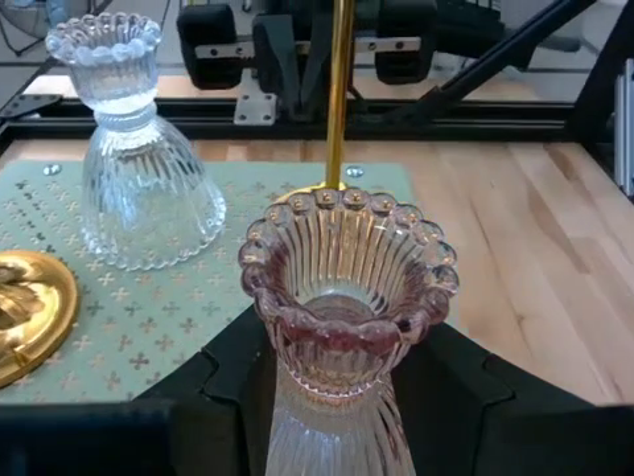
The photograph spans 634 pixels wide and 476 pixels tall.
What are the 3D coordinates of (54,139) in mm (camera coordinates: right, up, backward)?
(-316, 119, -497)

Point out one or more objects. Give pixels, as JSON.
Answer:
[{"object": "pink glass holder", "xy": [345, 307]}, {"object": "clear glass holder", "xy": [138, 167]}]

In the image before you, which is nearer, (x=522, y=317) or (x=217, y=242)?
(x=217, y=242)

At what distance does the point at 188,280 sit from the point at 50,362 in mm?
60

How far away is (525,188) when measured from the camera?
1.536ft

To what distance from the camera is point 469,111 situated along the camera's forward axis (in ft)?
1.80

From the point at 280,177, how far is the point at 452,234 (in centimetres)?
23.1

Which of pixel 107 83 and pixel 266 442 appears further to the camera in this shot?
pixel 107 83

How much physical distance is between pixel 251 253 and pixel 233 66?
0.981ft

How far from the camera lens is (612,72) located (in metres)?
0.47

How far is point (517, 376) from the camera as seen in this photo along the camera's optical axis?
0.07m

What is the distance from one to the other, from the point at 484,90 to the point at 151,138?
529mm

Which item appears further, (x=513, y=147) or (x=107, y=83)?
(x=513, y=147)

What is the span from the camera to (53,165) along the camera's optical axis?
0.752ft

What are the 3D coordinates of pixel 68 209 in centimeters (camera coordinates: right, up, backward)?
(-12.6, 1.4, -20.8)

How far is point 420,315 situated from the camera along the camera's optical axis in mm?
69

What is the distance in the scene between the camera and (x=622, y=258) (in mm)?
399

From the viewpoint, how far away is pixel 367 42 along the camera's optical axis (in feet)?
1.05
